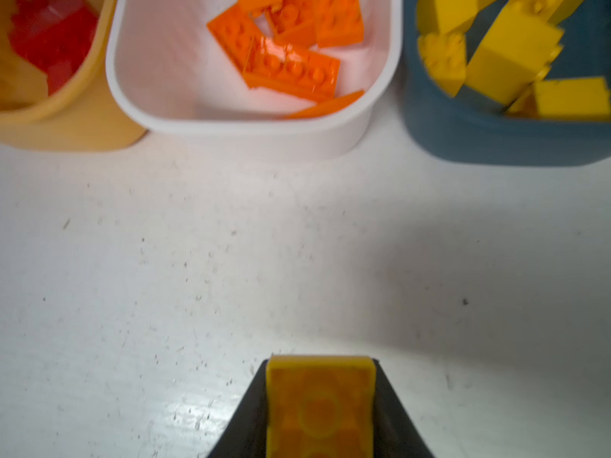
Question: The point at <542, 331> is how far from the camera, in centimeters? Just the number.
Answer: 15.1

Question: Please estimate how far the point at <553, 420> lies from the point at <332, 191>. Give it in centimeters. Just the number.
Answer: 18.5

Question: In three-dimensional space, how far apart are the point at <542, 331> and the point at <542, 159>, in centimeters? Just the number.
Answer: 9.8

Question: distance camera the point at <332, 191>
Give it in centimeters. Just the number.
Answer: 18.6

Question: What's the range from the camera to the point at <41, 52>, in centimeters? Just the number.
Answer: 21.4

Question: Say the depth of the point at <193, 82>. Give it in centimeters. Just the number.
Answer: 21.2

